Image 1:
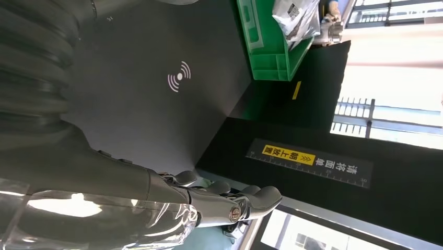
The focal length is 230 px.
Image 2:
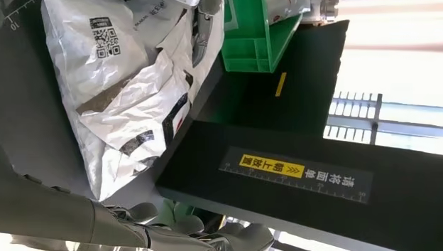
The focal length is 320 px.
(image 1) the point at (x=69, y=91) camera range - 23 centimeters
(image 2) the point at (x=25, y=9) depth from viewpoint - 25 centimeters
